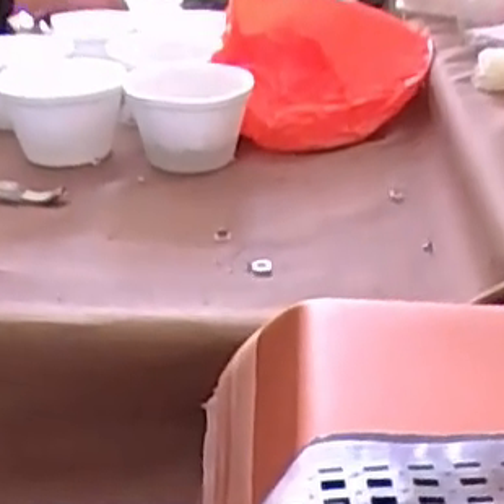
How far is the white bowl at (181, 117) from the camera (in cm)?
100.0
